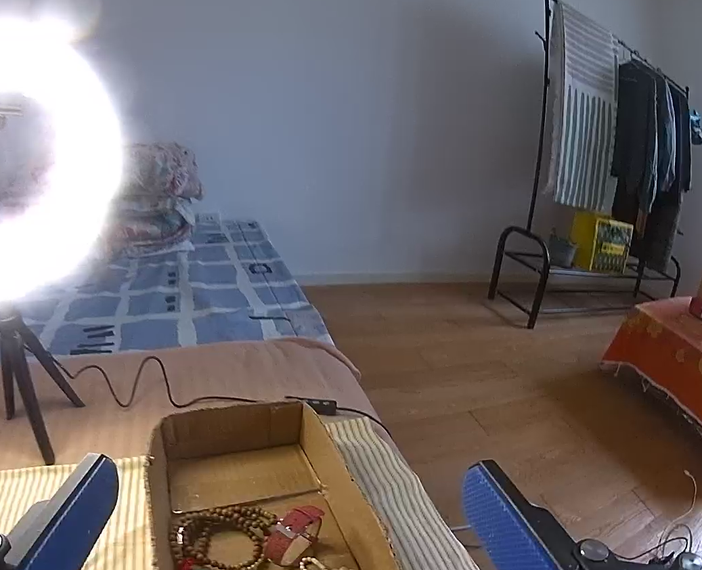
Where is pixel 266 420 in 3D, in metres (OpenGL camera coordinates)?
(-0.090, -0.147, -0.428)

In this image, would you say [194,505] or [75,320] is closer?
[194,505]

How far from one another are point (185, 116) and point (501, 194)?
1538 millimetres

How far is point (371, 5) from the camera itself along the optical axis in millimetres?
1511

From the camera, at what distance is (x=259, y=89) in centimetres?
150.7

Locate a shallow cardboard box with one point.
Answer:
[354, 498]

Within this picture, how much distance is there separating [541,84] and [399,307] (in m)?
1.46

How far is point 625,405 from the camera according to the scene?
1.19m

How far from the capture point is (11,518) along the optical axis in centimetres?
26.3

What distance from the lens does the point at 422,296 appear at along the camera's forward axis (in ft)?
6.19

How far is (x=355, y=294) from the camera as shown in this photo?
183.8 centimetres

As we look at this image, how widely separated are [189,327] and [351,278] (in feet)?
4.10

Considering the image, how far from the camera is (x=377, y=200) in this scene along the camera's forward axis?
1847mm

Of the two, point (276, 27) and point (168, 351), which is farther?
point (276, 27)

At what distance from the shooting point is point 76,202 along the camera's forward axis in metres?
0.34

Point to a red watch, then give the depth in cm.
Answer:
(294,535), 27.9 cm

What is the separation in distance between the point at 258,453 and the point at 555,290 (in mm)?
2154

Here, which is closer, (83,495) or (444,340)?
(83,495)

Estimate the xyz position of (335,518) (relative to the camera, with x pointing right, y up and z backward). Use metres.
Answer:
(-0.009, -0.224, -0.358)
